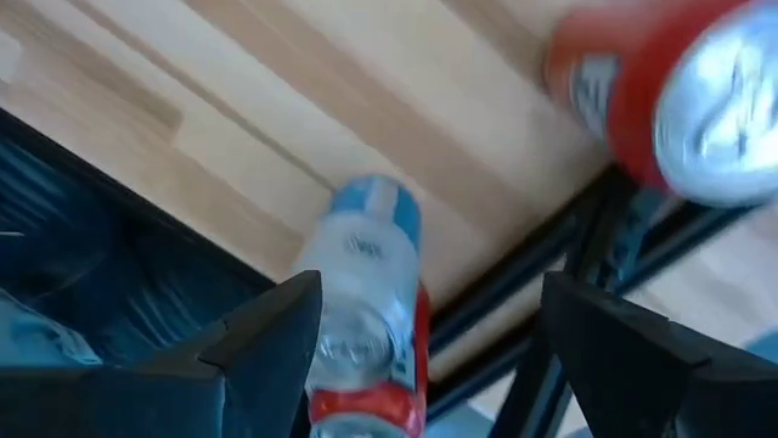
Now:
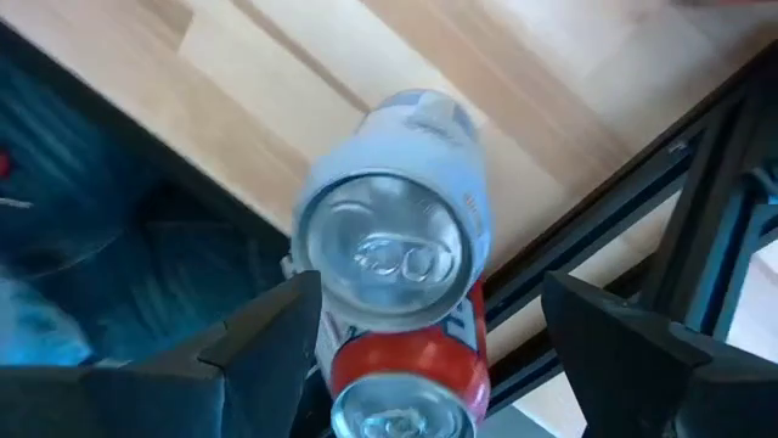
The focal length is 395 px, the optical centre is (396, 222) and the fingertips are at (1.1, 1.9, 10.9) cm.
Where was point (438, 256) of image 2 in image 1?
[371, 341]
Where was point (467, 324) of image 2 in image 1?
[408, 368]
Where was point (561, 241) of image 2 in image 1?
[490, 286]
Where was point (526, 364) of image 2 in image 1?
[475, 374]
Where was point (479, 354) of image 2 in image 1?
[418, 388]
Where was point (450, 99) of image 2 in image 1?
[394, 182]
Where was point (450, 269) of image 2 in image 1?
[382, 349]
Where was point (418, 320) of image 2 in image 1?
[362, 380]
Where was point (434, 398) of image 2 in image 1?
[381, 427]
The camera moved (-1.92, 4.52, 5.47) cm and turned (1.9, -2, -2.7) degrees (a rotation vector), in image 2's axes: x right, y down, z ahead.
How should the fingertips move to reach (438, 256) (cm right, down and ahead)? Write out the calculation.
In image 1: (371, 341)
Lens distortion: small
Without the rotation = (371, 341) rotated by (-1.9, 2, 2.7) degrees = (379, 354)
Disparity in y = 354 − 256 = 98 px
Pixels from centre = 354 − 222 = 132 px
Depth = (focal length × move down − pixels from centre × move ahead) / disparity = (395 × 4.52 − 132 × 5.47) / 98 = (1785.4 − 722.04) / 98 = 1063.36 / 98 = 10.9 cm
Right of the camera = (x − centre x) × depth / focal length = (438 − 396) × 10.9 / 395 = 1.2 cm
Down from the camera = (y − centre y) × depth / focal length = (256 − 222) × 10.9 / 395 = 0.9 cm
From the fingertips = (right, down, depth) − fingertips = (1.2, 0.9, 10.9) − (1.1, 1.9, 10.9) = (0.1, -1.0, 0.0) cm
Between the fingers? yes
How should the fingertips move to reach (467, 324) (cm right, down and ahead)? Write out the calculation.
In image 1: (408, 368)
Lens distortion: small
Without the rotation = (408, 368) rotated by (-1.9, 2, 2.7) degrees = (415, 384)
Disparity in y = 384 − 324 = 60 px
Pixels from centre = 384 − 222 = 162 px
Depth = (focal length × move down − pixels from centre × move ahead) / disparity = (395 × 4.52 − 162 × 5.47) / 60 = (1785.4 − 886.14) / 60 = 899.26 / 60 = 15.0 cm
Right of the camera = (x − centre x) × depth / focal length = (467 − 396) × 15.0 / 395 = 2.7 cm
Down from the camera = (y − centre y) × depth / focal length = (324 − 222) × 15.0 / 395 = 3.9 cm
From the fingertips = (right, down, depth) − fingertips = (2.7, 3.9, 15.0) − (1.1, 1.9, 10.9) = (1.6, 2.0, 4.1) cm
Between the fingers? no
